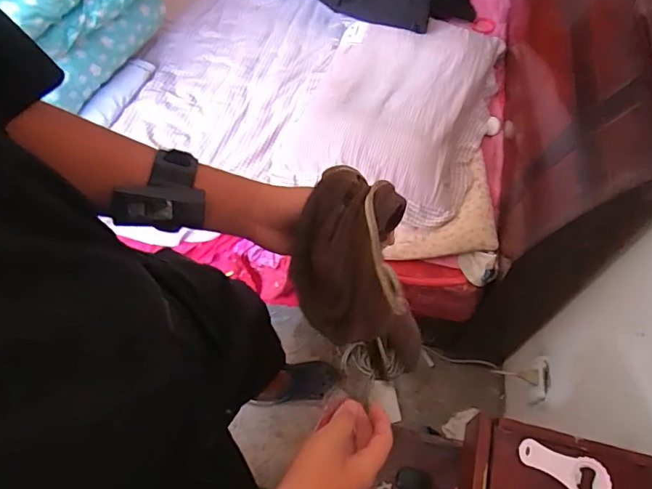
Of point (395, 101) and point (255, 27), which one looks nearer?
point (395, 101)

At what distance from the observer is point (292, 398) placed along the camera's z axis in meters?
1.229

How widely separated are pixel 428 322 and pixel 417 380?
21.1 centimetres

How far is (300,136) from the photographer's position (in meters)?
1.076

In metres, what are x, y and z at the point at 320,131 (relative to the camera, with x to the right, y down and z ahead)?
(-0.011, -0.260, 1.054)

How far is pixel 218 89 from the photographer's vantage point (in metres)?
1.212

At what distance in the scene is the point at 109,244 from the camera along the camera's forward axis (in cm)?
48.7

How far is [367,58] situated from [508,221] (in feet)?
1.897

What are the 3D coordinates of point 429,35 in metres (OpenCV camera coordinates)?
(0.271, -0.547, 1.161)

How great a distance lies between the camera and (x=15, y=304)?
1.558 feet

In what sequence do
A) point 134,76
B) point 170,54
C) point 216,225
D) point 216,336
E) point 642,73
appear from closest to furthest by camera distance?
point 216,225
point 216,336
point 642,73
point 134,76
point 170,54

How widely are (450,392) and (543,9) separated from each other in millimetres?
1094

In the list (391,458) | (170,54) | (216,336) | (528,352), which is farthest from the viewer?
(170,54)

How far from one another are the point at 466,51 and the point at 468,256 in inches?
22.35

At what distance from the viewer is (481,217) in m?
0.951

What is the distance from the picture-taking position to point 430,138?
95.5 centimetres

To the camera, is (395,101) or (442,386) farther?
(442,386)

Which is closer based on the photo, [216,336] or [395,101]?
[216,336]

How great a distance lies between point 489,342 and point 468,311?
19.4 centimetres

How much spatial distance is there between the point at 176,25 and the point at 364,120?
69.3 cm

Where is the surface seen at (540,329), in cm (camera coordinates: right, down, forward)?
(46.6, 18.4, 97.6)

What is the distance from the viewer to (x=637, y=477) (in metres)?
0.498

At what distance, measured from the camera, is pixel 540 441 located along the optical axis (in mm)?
528
